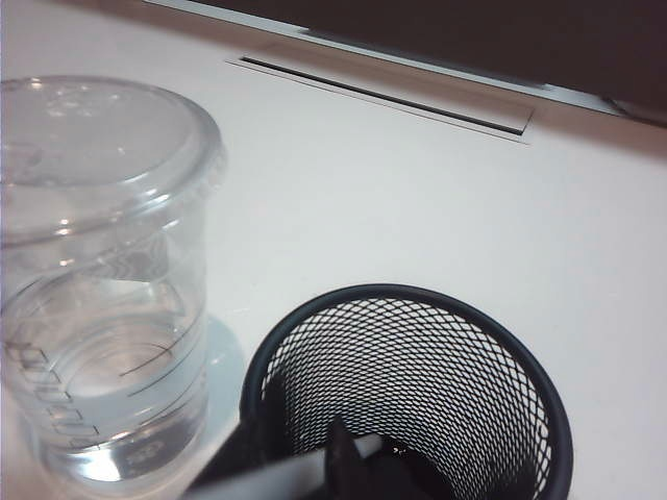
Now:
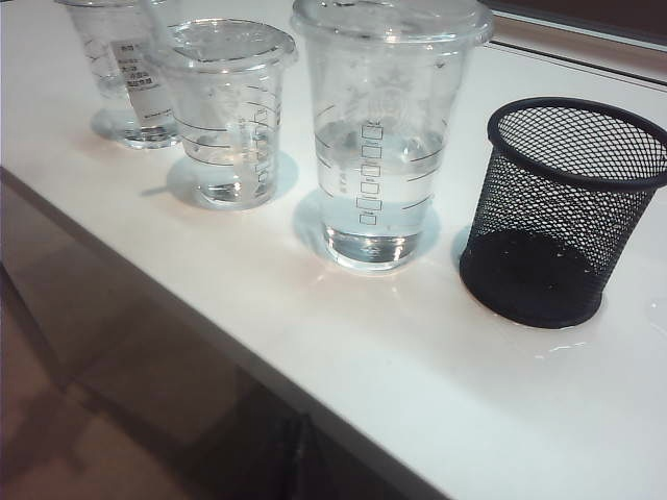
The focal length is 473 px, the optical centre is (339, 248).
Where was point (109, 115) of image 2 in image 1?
out of view
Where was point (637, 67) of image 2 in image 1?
[484, 109]
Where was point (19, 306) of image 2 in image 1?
out of view
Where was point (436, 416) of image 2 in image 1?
out of view
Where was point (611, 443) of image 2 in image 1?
out of view
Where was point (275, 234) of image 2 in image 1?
out of view
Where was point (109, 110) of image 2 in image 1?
out of view
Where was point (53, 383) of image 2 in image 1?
out of view
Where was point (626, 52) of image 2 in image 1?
[474, 92]
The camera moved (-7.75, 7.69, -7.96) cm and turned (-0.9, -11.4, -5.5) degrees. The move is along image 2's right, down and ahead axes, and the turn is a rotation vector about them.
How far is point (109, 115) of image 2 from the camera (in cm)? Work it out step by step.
Same point in image 1: out of view, so can't triangulate
Depth by eye: about 40.3 cm
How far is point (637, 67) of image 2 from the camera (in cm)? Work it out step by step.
Same point in image 1: (484, 109)
Lens distortion: small
Corrected for the turn = (484, 109) rotated by (0.9, 11.4, 5.5) degrees = (611, 109)
Shift in y = 109 - 67 = 42 px
Pixels from centre = 109 - 248 = -139 px
Depth = (focal length * move down - pixels from centre * move ahead) / shift = (473 * 7.69 - (-139) * (-7.96)) / 42 = (3637.37 - 1106.44) / 42 = 2530.93 / 42 = 60.3 cm
